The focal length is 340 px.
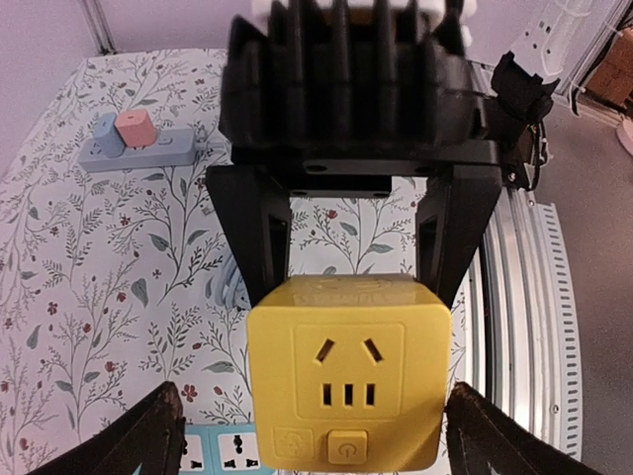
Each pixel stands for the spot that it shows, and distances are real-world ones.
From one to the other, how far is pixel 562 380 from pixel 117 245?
553 mm

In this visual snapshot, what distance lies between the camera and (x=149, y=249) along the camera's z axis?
353mm

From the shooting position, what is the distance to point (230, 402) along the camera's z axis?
28.7 centimetres

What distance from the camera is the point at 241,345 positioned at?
31.3cm

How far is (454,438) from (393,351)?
37mm

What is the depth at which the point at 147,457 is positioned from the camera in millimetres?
71

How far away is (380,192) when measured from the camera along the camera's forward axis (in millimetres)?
157

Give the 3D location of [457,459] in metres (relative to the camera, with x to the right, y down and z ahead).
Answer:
(0.043, 0.068, 0.079)

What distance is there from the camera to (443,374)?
3.40 inches

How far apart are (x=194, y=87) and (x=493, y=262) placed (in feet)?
1.643

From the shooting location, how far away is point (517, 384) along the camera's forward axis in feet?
0.981

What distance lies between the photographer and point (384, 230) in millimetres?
380

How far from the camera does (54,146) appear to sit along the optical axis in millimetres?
422

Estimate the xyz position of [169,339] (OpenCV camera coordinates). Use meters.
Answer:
(-0.146, 0.109, 0.310)

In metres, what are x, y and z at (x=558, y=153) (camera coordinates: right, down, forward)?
(0.421, -0.135, 0.466)

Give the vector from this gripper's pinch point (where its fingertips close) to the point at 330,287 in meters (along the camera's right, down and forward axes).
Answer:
(0.006, -0.034, 0.022)

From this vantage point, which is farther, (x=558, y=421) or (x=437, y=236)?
(x=558, y=421)

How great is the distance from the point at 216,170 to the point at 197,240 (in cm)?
26.6

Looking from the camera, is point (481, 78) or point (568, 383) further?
point (481, 78)

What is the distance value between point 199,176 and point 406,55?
401 mm

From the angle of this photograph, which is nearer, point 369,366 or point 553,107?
point 369,366

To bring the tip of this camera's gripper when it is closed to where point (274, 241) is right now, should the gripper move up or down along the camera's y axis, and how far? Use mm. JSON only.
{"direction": "up", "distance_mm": 49}

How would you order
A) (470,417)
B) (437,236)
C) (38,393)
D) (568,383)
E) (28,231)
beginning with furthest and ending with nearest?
(28,231) → (568,383) → (38,393) → (437,236) → (470,417)

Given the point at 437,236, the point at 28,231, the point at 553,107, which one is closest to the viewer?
the point at 437,236

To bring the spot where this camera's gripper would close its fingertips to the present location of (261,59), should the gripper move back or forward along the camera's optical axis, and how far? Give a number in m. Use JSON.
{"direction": "back", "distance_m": 0.056}

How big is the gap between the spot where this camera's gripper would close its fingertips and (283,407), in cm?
0.9

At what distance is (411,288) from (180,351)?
0.276 meters
